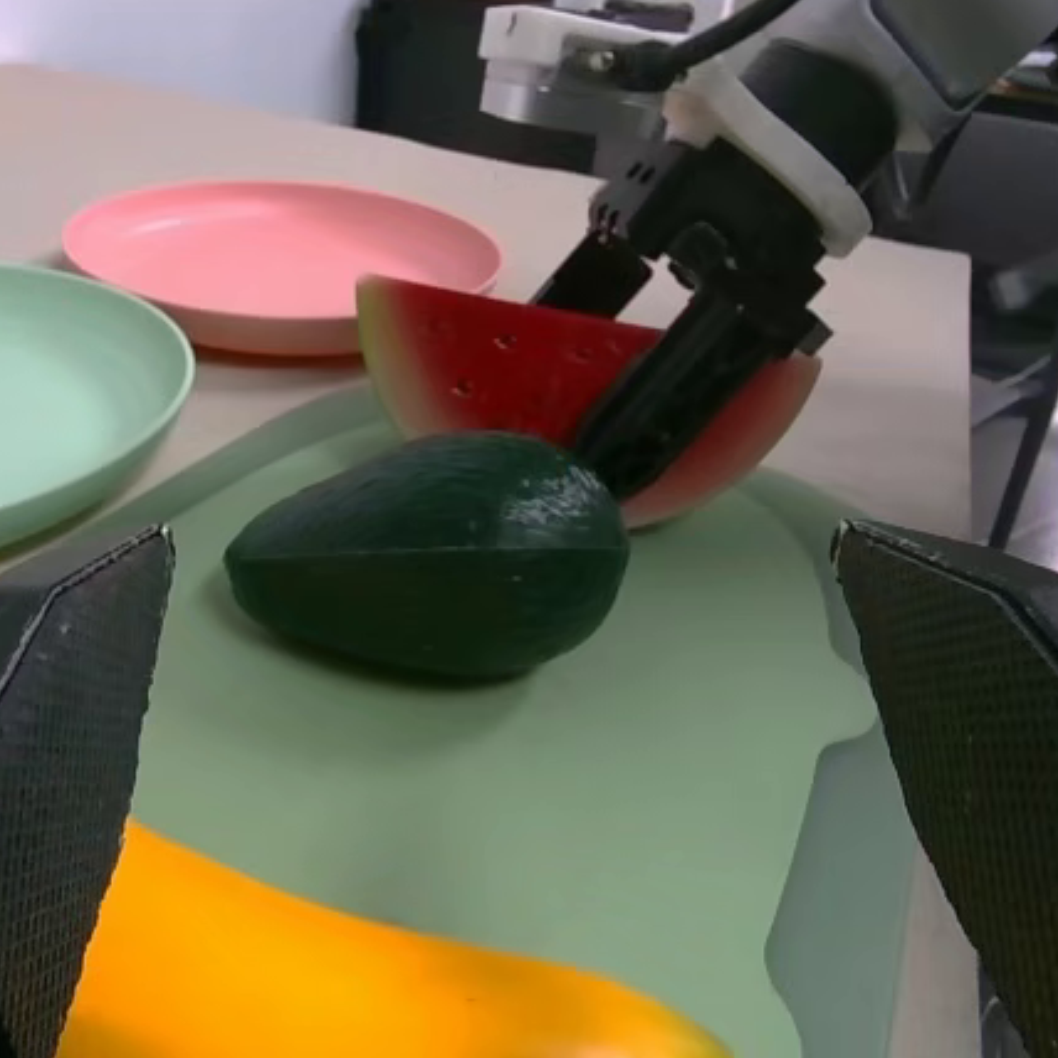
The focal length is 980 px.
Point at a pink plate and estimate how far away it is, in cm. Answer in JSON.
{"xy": [305, 243], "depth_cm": 49.5}
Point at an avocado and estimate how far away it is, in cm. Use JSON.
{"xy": [463, 554], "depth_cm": 20.5}
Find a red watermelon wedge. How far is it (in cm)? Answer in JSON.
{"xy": [458, 362], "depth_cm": 27.1}
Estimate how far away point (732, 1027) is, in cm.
15.3
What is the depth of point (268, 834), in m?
0.18
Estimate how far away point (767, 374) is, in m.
0.26
